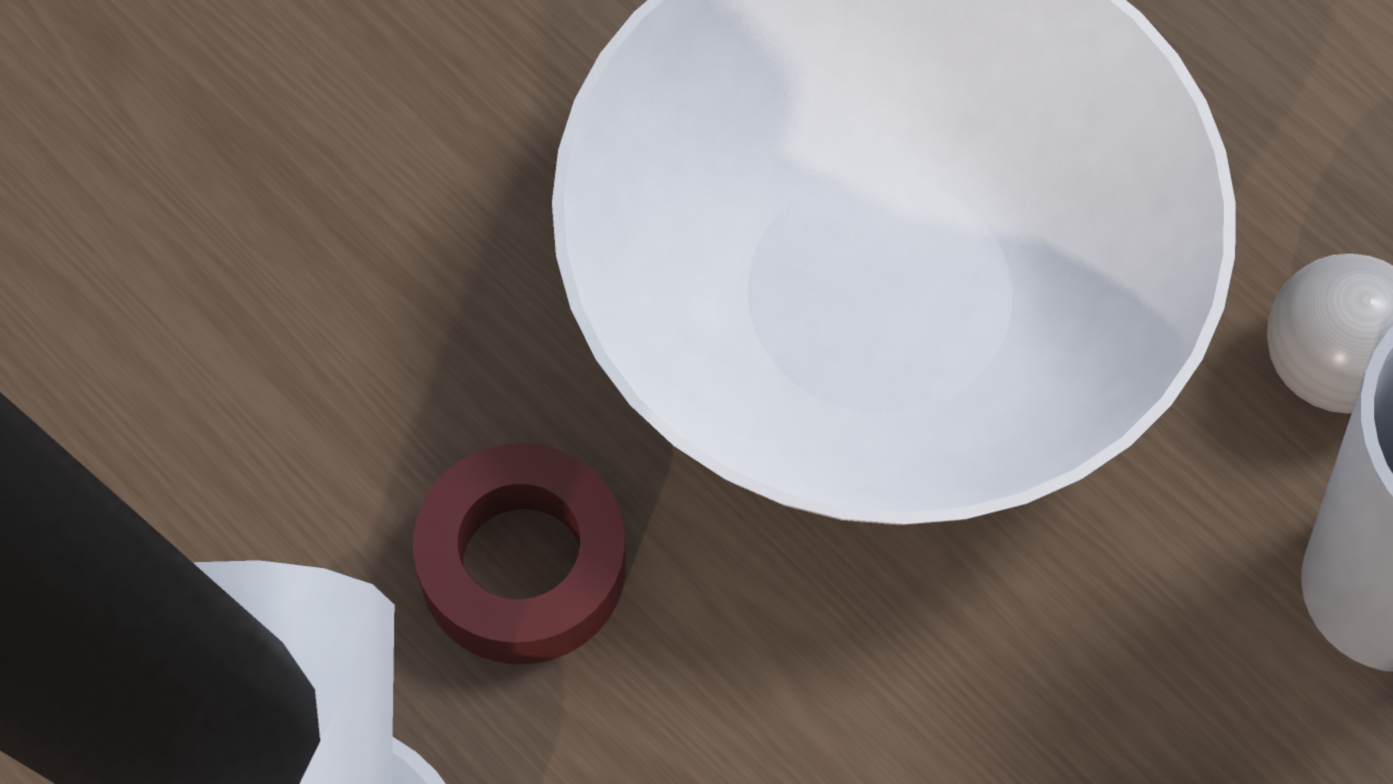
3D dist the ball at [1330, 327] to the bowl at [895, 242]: 5 in
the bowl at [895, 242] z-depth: 30 in
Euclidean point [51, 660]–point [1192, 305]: 14 in
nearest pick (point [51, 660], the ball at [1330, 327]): point [51, 660]
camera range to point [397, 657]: 28 in
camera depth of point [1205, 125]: 28 in
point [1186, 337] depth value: 27 in
